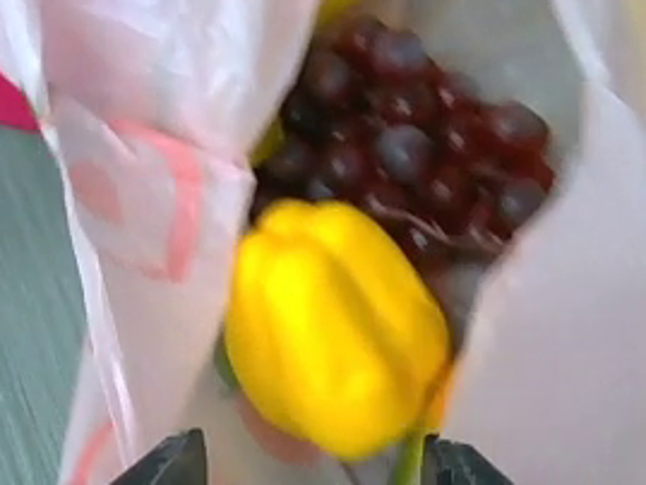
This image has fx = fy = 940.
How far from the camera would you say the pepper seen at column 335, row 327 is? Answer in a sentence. Relative to the camera, the pepper seen at column 335, row 327 sits at a depth of 321mm.
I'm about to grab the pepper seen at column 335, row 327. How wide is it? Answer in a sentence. Edge to edge, the pepper seen at column 335, row 327 spans 76mm.
